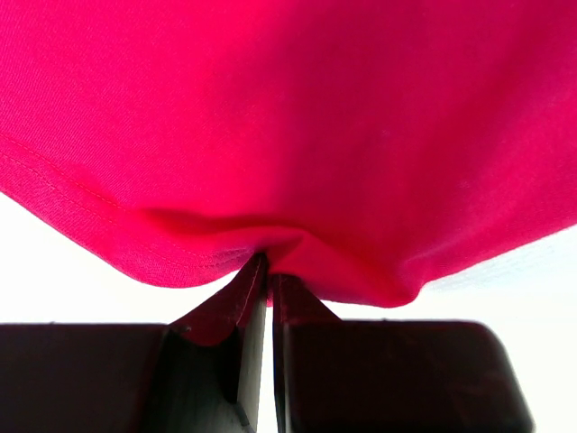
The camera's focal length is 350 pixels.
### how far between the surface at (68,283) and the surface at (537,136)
232 millimetres

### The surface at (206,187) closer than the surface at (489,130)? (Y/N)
N

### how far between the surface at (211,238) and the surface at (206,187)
22 millimetres

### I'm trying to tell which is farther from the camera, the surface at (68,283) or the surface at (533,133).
the surface at (68,283)

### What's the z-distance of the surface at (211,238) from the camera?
135 millimetres

